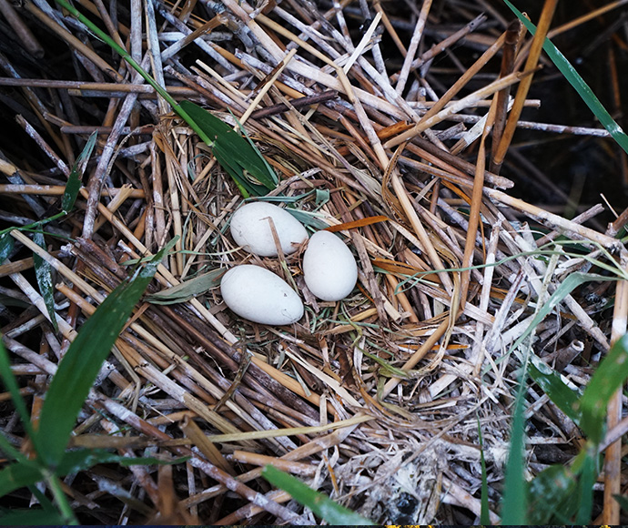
<question>Checking: how far is the white egg located at (260, 296) from my camera right now?
1) 14.3 in
2) 23.9 in</question>
<answer>1</answer>
<question>Identify the one closer to the camera: the green leaf located at (87, 362) or the point at (196, 204).
1) the green leaf located at (87, 362)
2) the point at (196, 204)</question>
<answer>1</answer>
<question>More than 40 in between the camera and the point at (392, 6)?
1) No
2) Yes</question>
<answer>1</answer>
<question>Looking at this photo, what's the depth of the point at (477, 442)?
1) 13.2 in
2) 9.3 in</question>
<answer>1</answer>
<question>From this vantage point, how far off is the point at (461, 364)?
1) 43.4 in
2) 14.1 in
3) 24.7 in</question>
<answer>2</answer>
<question>Any idea how far the white egg located at (260, 296) is from the green leaf located at (87, 362)?
1) 1.0 in
2) 0.5 in
3) 2.1 in
4) 4.4 in</question>
<answer>4</answer>
